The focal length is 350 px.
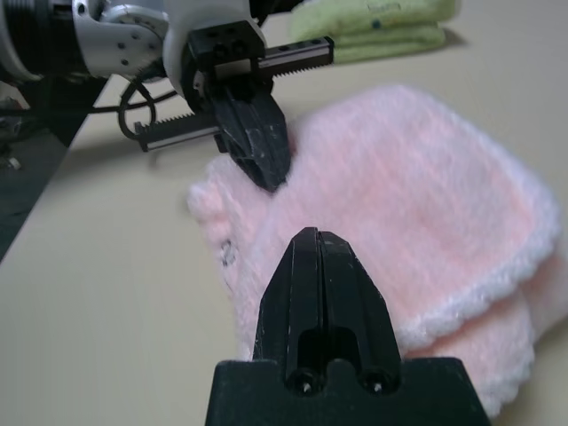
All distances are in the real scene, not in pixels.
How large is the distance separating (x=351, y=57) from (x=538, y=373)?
353 mm

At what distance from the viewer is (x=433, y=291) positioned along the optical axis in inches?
4.49

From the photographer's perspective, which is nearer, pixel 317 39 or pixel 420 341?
pixel 420 341

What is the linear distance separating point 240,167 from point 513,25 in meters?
0.46

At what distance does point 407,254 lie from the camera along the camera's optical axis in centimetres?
12.6

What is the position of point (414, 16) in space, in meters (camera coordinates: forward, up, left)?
(0.364, 0.210, -0.143)

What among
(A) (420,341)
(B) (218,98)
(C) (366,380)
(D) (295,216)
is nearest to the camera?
(C) (366,380)

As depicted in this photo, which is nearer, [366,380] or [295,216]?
[366,380]

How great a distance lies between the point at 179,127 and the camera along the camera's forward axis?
215 millimetres

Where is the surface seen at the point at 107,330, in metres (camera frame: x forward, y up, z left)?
(0.165, -0.055, 0.081)

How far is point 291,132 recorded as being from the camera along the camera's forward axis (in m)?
0.19

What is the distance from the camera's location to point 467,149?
0.492 feet

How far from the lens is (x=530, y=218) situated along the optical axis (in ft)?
0.40

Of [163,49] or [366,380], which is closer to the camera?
[366,380]

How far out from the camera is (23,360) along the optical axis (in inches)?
6.18

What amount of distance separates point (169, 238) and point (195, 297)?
0.164ft

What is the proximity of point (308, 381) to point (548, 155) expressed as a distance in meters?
0.25

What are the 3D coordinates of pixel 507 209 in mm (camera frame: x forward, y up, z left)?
(127, 2, -84)

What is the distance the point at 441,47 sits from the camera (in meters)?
0.40

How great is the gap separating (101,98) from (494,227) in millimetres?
407

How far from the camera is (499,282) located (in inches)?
4.27

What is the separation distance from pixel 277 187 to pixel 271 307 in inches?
3.61

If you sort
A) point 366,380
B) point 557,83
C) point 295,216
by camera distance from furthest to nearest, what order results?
point 557,83
point 295,216
point 366,380
